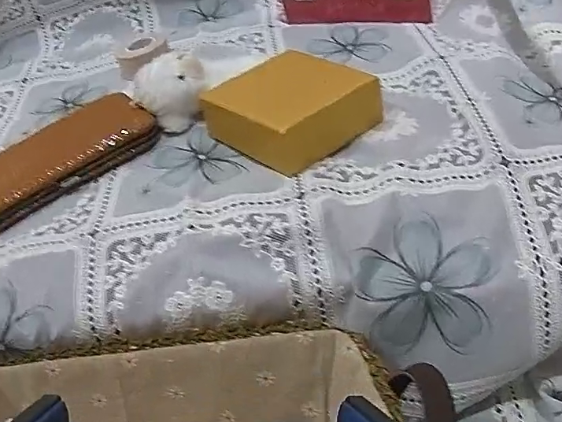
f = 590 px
Query: How broad is the yellow box at pixel 290,112? Roughly is fine.
Result: around 10 centimetres
Query: From this vantage point, how far off is the yellow box at pixel 290,112? Roughly is fine.
Result: around 34 centimetres
